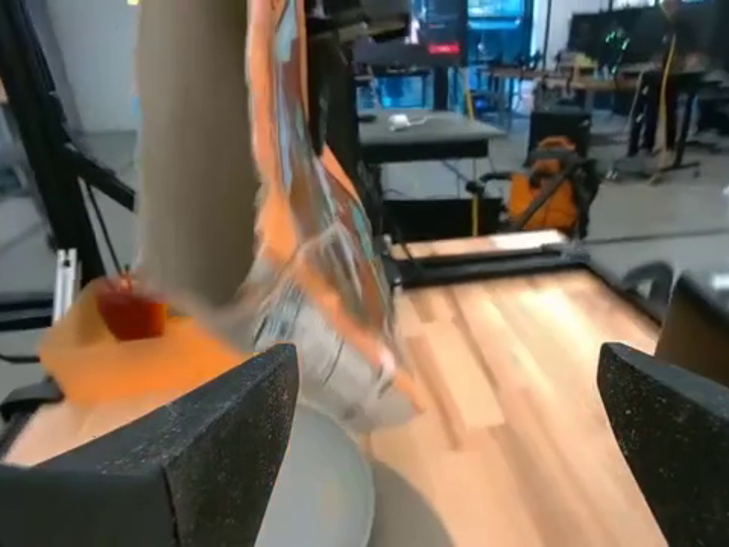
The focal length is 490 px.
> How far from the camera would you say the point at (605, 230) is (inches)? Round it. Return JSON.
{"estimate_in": 121}
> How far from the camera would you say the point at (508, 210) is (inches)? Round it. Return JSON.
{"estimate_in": 112}
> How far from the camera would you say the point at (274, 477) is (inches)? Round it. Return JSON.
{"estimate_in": 4}
